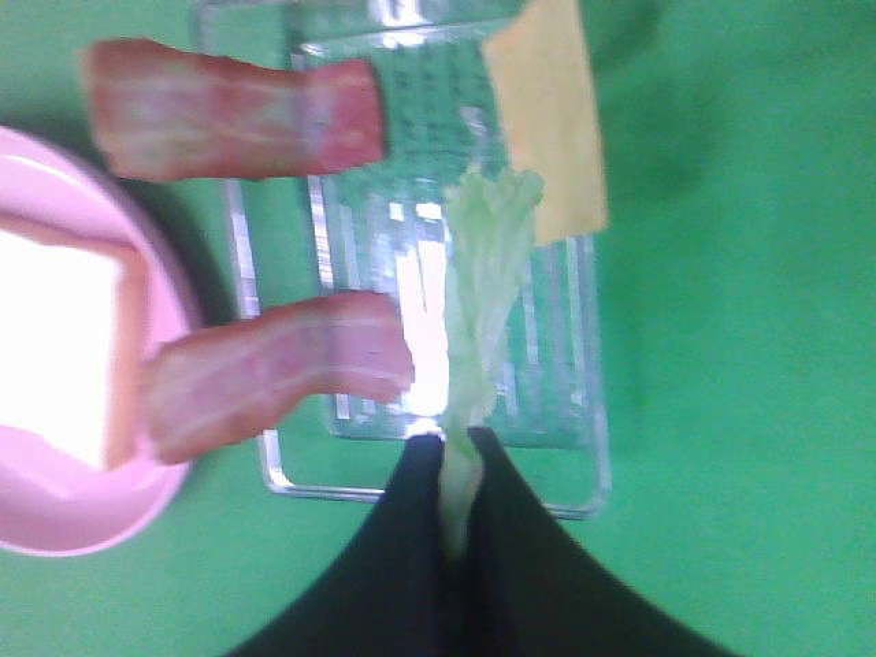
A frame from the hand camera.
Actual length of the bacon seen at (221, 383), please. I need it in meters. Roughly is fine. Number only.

0.11

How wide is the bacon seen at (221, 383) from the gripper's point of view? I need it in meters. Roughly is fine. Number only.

0.04

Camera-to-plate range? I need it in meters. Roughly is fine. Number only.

0.35

